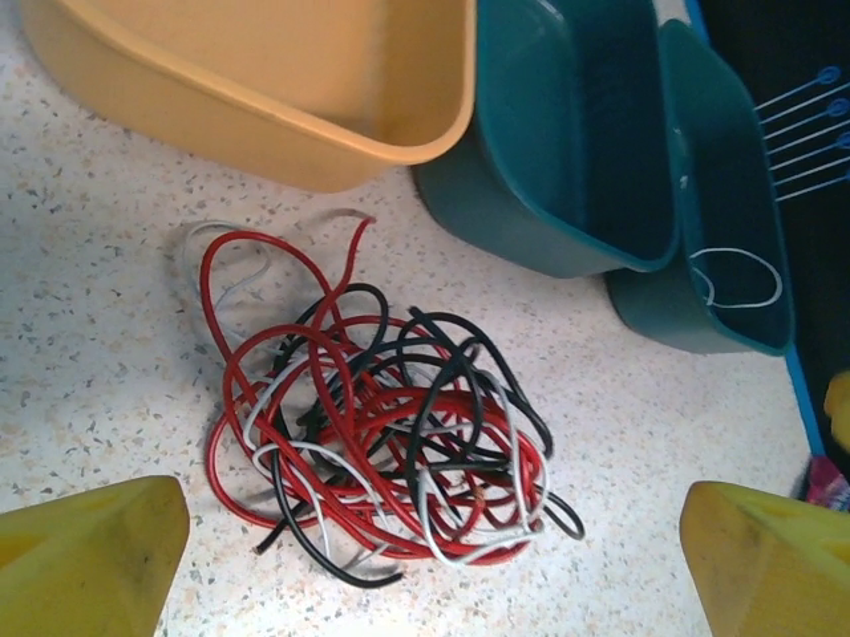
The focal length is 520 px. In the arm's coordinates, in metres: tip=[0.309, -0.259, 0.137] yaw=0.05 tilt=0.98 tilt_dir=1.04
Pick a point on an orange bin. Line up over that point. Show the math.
Orange bin: pixel (306, 93)
Where the gripper would land: (221, 490)
Gap right in the picture ≈ 0.017 m
Gap up in the picture ≈ 0.176 m
Picture right, in the arm's axes = (cos(yaw), sin(yaw)) = (cos(0.05), sin(0.05)) = (0.999, 0.050)
Picture up, in the arm's axes = (-sin(yaw), cos(yaw)) = (-0.050, 0.999)
Move = gap right × picture right + gap up × picture up = 0.017 × (0.999, 0.050) + 0.176 × (-0.050, 0.999) = (0.008, 0.177) m
Target = tip + move = (0.309, -0.259) + (0.008, 0.177) = (0.317, -0.082) m
Distance to move = √(0.008² + 0.177²) = 0.177 m
Already lined up (within 0.02 m)? 0.177 ≥ 0.02, so no
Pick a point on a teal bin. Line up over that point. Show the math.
Teal bin: pixel (555, 185)
Where the gripper would land: (221, 490)
Gap right in the picture ≈ 0.195 m
Gap up in the picture ≈ 0.193 m
Picture right, in the arm's axes = (cos(yaw), sin(yaw)) = (cos(0.05), sin(0.05)) = (0.999, 0.050)
Picture up, in the arm's axes = (-sin(yaw), cos(yaw)) = (-0.050, 0.999)
Move = gap right × picture right + gap up × picture up = 0.195 × (0.999, 0.050) + 0.193 × (-0.050, 0.999) = (0.185, 0.203) m
Target = tip + move = (0.309, -0.259) + (0.185, 0.203) = (0.494, -0.056) m
Distance to move = √(0.185² + 0.203²) = 0.275 m
Already lined up (within 0.02 m)? 0.275 ≥ 0.02, so no
